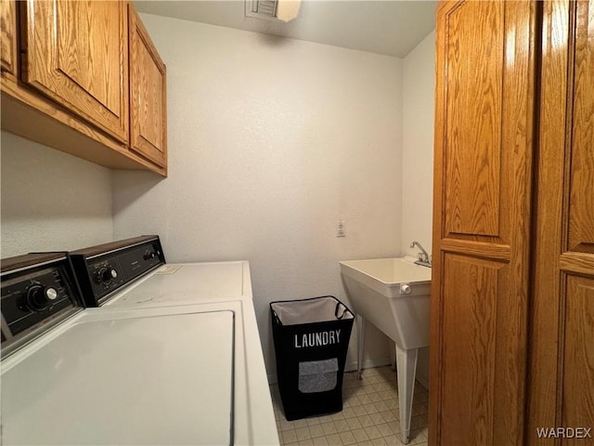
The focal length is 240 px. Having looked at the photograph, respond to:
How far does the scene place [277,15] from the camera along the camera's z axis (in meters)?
1.47

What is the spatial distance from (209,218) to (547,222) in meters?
1.68

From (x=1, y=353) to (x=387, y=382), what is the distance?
2039mm

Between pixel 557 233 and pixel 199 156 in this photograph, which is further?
pixel 199 156

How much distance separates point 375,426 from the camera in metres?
1.42

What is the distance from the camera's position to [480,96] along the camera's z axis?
94 centimetres

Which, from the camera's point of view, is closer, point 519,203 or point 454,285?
point 519,203

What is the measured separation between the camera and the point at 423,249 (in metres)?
1.77

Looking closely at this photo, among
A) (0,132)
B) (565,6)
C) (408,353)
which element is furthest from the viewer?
(408,353)

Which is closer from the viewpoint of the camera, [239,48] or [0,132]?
[0,132]

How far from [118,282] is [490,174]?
1539 millimetres

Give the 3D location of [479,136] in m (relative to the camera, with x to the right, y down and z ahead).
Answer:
(0.71, -0.34, 0.94)

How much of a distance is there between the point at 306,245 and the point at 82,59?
1479 mm

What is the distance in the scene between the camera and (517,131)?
81cm

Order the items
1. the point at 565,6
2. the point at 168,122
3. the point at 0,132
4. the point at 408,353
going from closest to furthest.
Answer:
the point at 565,6
the point at 0,132
the point at 408,353
the point at 168,122

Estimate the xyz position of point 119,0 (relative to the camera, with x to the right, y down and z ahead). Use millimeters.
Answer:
(-718, -898, 982)

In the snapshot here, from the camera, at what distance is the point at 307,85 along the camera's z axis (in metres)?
1.81

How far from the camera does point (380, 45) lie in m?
1.82

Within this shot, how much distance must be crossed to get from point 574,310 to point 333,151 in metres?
1.51

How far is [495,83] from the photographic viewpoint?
0.88m

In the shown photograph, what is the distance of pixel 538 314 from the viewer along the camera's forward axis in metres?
0.78

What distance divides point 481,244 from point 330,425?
4.34ft

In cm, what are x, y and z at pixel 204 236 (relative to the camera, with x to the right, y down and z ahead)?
(-64, 9, 169)
